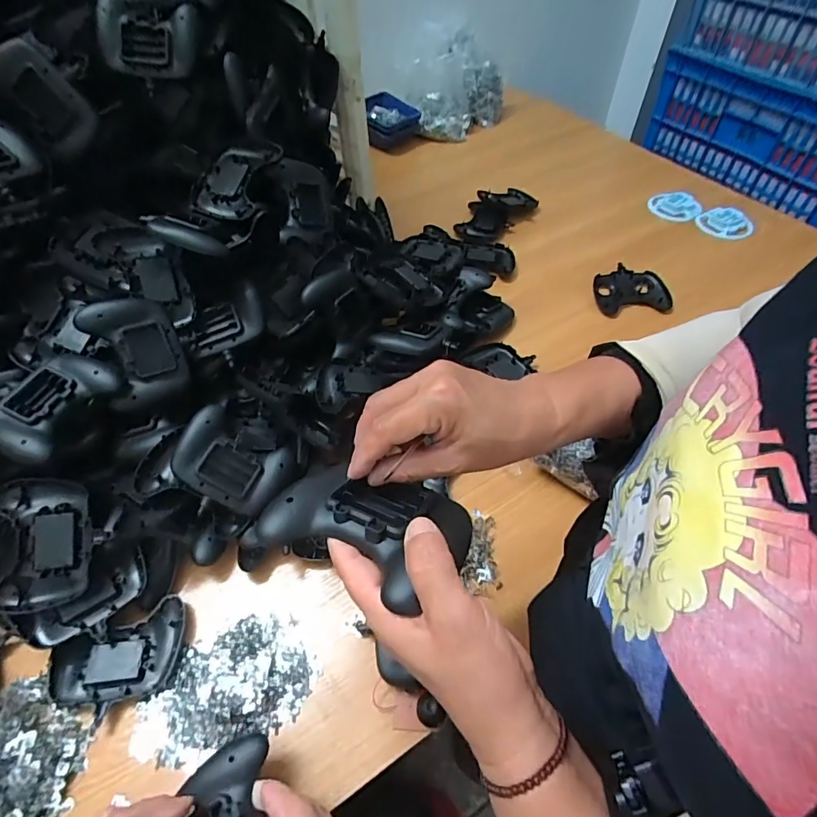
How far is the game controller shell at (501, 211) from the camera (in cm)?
97.9
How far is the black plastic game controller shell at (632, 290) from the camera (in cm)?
81.8
